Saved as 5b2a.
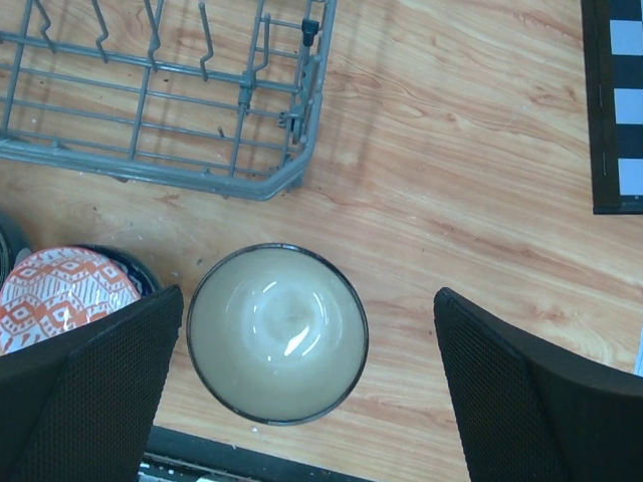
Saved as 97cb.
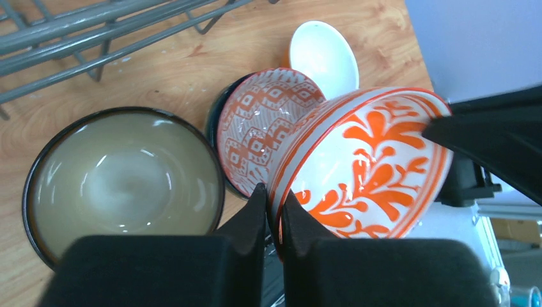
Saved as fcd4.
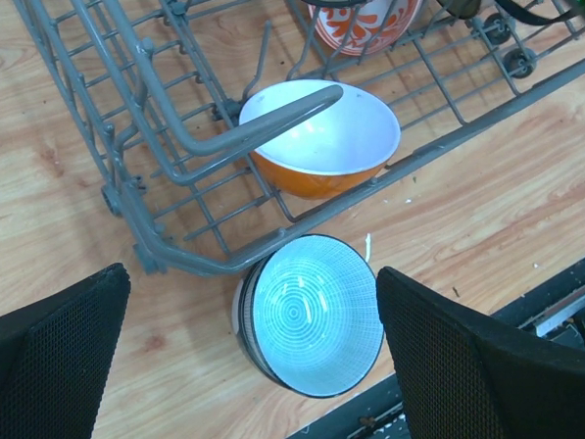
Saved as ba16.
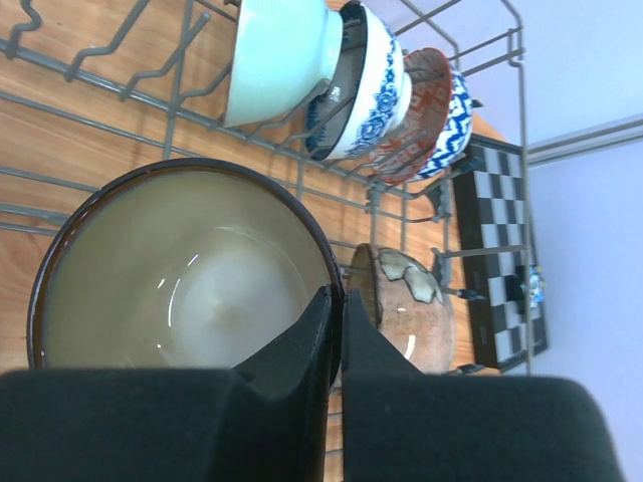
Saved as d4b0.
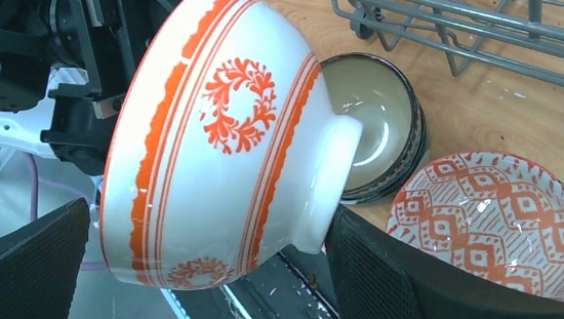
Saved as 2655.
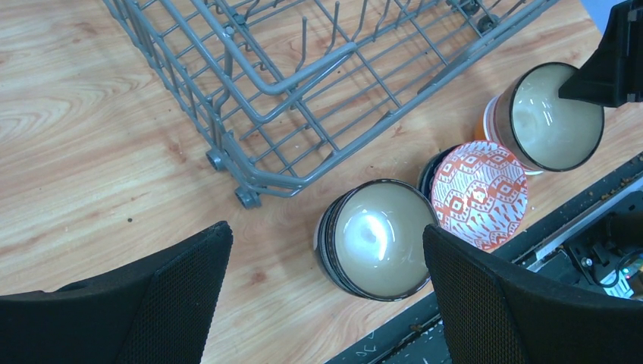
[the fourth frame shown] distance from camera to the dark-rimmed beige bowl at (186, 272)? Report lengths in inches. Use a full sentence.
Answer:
The dark-rimmed beige bowl at (186, 272) sits 6.9 in from the camera.
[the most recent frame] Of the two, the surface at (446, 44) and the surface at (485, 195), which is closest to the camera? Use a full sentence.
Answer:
Depth-wise, of the surface at (446, 44) and the surface at (485, 195), the nearer is the surface at (485, 195).
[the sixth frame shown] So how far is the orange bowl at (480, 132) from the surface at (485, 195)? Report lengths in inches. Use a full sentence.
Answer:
Going straight from the orange bowl at (480, 132) to the surface at (485, 195) covers 3.7 in.
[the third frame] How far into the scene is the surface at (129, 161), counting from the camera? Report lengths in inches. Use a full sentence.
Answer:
The surface at (129, 161) has a depth from the camera of 13.7 in.
